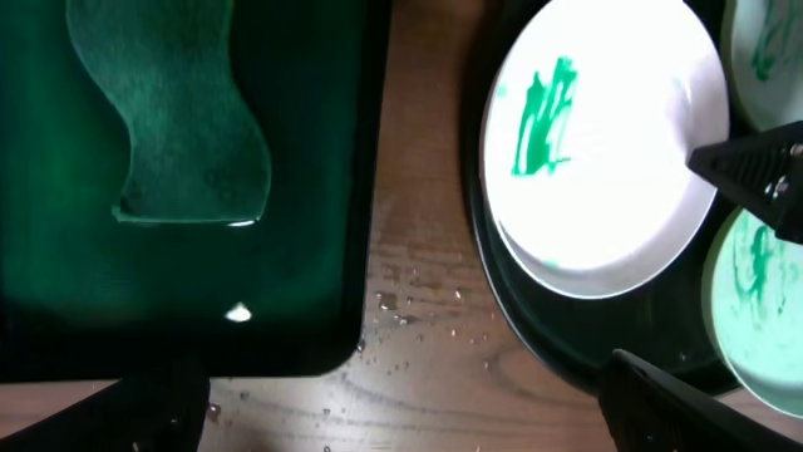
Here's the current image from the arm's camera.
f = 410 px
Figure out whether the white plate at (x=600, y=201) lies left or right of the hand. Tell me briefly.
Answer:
My answer: right.
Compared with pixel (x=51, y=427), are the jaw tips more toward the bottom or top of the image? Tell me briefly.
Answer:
The jaw tips are nearer the top of the image than pixel (x=51, y=427).
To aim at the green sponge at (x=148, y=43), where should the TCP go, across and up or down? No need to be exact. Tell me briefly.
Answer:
Just 0.11 metres to the left and 0.07 metres up.
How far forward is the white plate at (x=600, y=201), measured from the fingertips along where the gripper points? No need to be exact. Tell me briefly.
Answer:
Around 0.18 metres to go.
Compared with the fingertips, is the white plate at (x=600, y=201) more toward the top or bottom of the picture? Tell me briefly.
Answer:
The white plate at (x=600, y=201) is closer to the top edge than the fingertips.
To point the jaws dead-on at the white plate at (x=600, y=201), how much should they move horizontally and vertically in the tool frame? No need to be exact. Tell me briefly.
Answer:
You'd move 0.13 metres to the right and 0.03 metres down.
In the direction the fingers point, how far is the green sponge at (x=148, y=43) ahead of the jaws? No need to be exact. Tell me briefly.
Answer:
The green sponge at (x=148, y=43): 0.12 metres.
